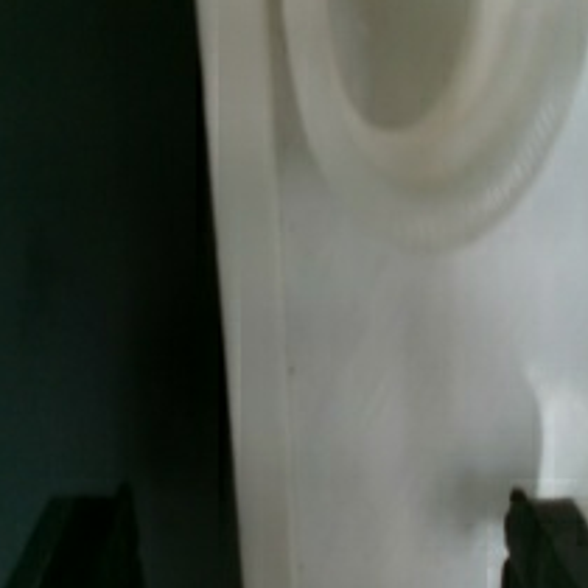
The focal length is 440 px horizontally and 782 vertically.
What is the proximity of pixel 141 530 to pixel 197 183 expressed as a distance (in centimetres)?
4.4

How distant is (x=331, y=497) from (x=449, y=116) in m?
0.047

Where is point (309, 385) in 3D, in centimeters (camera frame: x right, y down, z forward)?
(0.3, 1.0, 8.6)

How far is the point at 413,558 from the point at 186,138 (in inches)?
2.63

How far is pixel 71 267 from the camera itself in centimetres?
8.2

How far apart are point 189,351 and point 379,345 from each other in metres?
0.037

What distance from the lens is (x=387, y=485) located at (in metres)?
0.091

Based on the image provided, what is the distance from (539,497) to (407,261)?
0.136 feet

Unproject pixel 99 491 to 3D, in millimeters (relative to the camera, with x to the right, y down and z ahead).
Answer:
(-40, 23, 91)

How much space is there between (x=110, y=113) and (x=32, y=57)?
0.014 meters

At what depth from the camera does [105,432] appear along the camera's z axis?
8.9cm

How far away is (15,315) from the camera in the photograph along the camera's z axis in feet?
0.275

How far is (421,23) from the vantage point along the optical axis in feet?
0.244

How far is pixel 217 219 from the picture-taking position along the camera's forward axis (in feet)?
0.266

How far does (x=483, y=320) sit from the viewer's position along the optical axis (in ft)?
0.277

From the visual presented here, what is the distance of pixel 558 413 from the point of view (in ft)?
0.290

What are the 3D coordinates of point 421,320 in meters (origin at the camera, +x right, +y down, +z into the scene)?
(0.024, 0.003, 0.084)

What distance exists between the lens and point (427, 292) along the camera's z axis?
8.3cm
